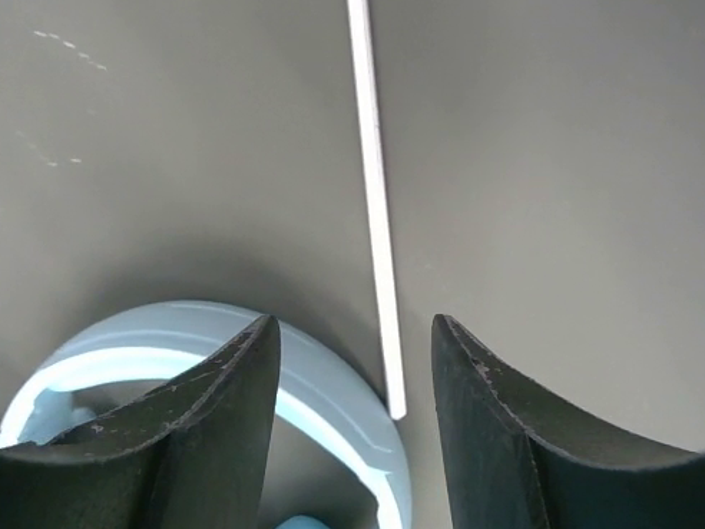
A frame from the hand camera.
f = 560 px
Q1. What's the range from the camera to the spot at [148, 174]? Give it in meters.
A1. 0.222 m

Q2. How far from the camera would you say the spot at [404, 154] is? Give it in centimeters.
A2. 19.3 cm

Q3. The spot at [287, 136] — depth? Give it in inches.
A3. 7.9 in

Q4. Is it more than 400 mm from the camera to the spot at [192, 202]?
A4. no

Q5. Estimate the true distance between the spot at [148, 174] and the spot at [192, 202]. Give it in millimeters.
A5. 21 mm

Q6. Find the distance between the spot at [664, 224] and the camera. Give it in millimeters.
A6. 183 mm

